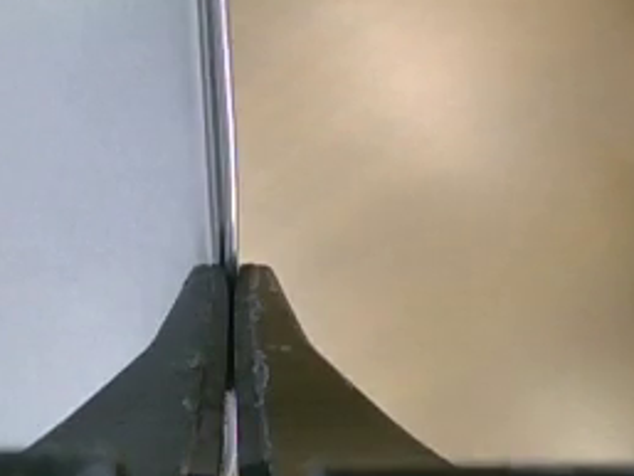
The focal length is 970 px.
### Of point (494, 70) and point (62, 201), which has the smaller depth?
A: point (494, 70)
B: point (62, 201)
B

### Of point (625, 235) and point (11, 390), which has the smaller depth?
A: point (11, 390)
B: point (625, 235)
A

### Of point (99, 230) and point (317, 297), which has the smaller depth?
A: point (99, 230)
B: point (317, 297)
A

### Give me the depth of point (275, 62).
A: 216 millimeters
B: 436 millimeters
A

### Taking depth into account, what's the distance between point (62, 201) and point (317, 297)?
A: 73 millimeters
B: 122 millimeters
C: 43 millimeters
A

